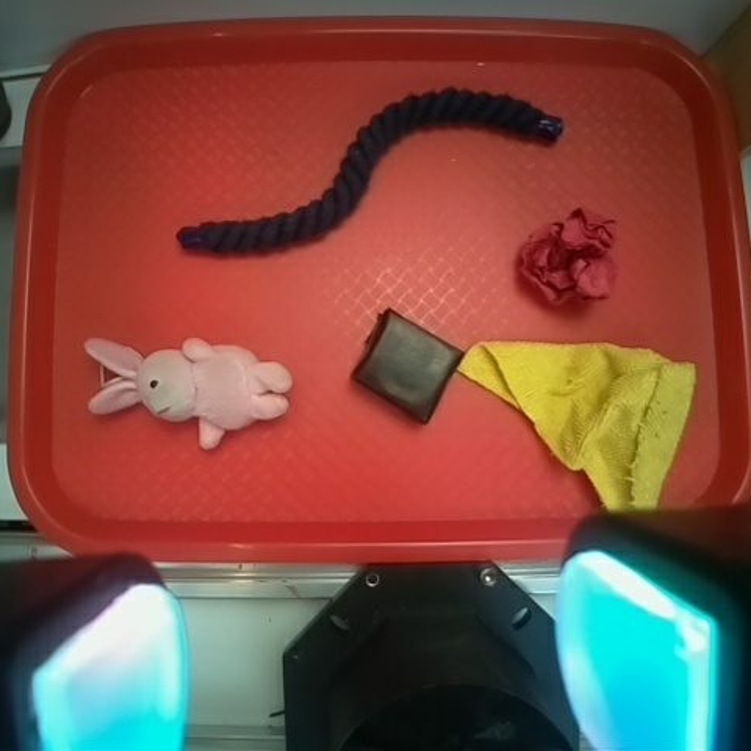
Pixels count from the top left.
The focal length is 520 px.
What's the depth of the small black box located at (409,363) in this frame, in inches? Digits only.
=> 9.8
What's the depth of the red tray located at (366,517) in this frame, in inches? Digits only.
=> 10.4
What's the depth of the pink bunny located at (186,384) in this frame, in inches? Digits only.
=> 9.5
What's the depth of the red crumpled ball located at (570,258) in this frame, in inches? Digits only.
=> 9.9
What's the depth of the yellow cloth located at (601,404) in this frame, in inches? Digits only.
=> 10.3
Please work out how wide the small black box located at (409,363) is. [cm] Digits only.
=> 4.3
